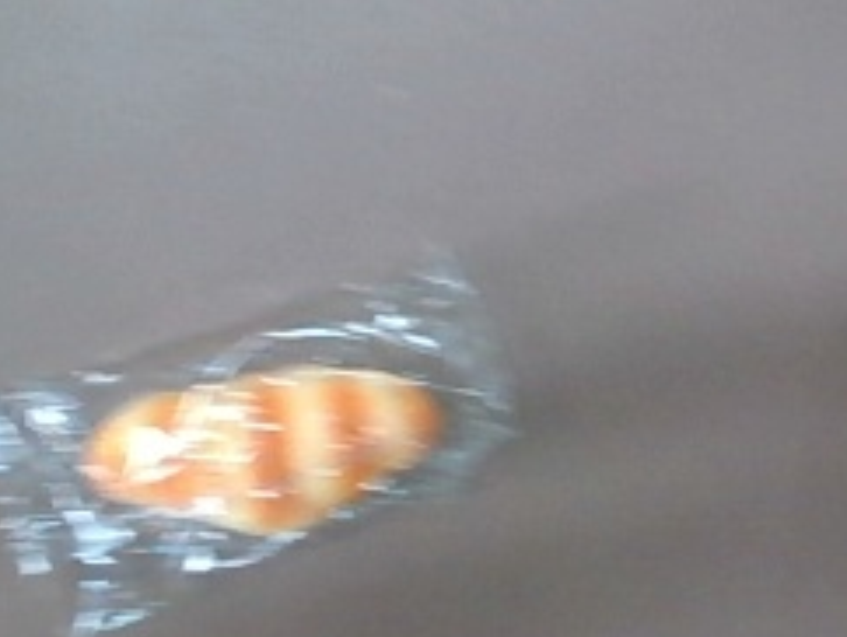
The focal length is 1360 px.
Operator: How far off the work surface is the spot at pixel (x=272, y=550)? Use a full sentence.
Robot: Relative to the work surface, the height of the spot at pixel (x=272, y=550) is 0.0 in.
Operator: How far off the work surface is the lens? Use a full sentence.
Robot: The lens's height over the work surface is 20.6 in.
